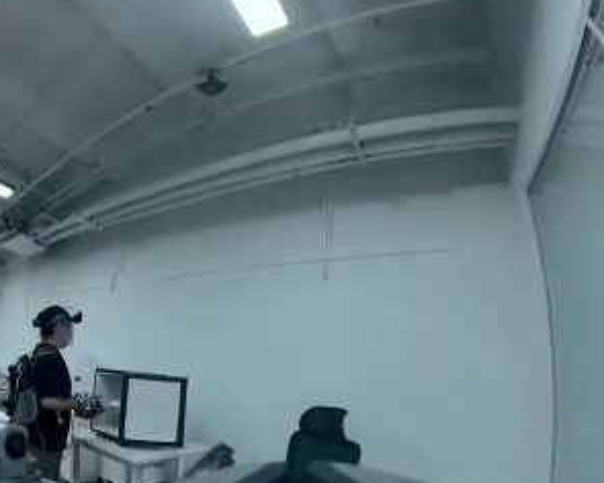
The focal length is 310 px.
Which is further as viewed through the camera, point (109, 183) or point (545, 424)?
point (109, 183)

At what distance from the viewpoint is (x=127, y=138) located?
301.4 centimetres

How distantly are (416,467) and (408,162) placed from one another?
2.127m

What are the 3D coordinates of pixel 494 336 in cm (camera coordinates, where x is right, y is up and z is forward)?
(113.2, -51.3, 157.8)

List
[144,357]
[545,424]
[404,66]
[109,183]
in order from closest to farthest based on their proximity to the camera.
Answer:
[545,424] < [404,66] < [144,357] < [109,183]

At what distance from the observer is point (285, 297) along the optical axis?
223.3cm

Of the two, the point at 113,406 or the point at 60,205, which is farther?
the point at 60,205

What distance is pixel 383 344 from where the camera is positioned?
1824 mm

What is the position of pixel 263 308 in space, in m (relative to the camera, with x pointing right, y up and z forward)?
(-0.293, -0.494, 2.265)

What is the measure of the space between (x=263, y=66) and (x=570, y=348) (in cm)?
276.1

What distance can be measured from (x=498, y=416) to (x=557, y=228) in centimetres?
104.8

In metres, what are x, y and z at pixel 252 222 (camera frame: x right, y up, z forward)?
(-0.420, 0.173, 2.668)

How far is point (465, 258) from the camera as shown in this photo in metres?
1.860

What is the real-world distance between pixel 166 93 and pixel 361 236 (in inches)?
64.51

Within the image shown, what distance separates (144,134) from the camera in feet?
9.777

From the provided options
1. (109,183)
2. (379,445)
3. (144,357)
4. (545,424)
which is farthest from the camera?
(109,183)

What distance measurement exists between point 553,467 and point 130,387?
7.924 feet

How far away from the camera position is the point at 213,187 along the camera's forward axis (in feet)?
8.000

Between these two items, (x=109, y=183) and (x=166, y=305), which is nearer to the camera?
(x=166, y=305)

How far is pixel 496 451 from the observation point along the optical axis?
1281mm

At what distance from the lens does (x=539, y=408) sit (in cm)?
128.9

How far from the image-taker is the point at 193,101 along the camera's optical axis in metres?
2.699

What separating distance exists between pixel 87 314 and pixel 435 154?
389.0 cm
